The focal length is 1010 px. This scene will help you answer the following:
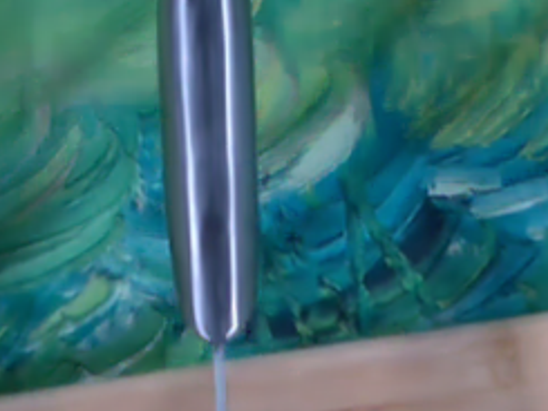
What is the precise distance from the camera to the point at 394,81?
0.303m

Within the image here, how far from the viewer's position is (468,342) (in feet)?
0.944

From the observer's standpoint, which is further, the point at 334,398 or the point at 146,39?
the point at 146,39

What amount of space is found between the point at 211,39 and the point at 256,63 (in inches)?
5.64

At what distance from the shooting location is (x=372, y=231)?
11.94 inches

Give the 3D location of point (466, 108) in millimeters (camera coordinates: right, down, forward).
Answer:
(57, -29, 305)

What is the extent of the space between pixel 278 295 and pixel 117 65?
3.34 inches

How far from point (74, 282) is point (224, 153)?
144 mm

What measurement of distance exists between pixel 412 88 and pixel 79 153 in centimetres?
10.1

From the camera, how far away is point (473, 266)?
304 millimetres

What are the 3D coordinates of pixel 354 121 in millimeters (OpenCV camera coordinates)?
(24, -25, 302)

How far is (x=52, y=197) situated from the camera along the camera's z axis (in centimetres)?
29.9

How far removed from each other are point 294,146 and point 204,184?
13.6 centimetres

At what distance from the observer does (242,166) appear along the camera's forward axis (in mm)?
170

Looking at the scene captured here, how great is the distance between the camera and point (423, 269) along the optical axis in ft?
0.995

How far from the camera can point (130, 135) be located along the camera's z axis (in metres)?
0.303

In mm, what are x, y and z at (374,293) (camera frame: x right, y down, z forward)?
(30, 26, 302)

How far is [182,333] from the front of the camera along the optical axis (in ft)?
0.975

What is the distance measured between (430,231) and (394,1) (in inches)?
2.74
